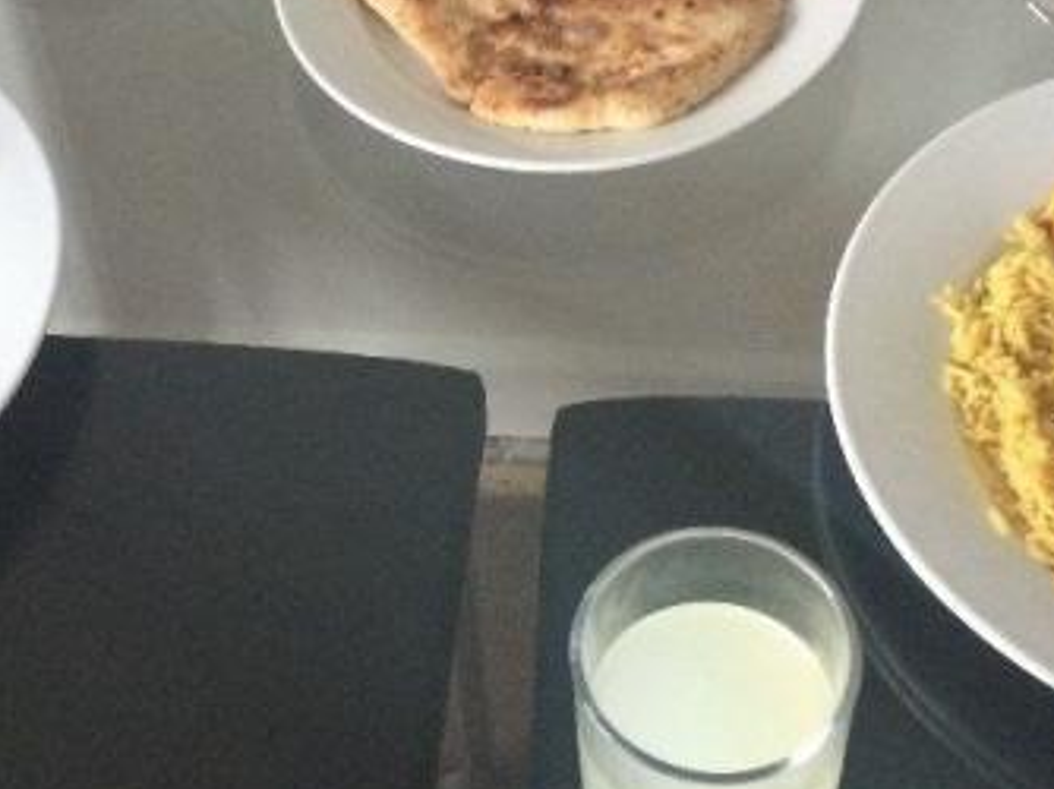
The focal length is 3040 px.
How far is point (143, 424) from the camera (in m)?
0.986
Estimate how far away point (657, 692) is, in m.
0.786
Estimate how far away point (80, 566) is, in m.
0.951
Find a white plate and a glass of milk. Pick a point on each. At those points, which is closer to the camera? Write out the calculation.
White plate: pixel (465, 140), depth ≈ 94.8 cm
Glass of milk: pixel (708, 765), depth ≈ 77.6 cm
Depths: 77.6 < 94.8
Answer: glass of milk
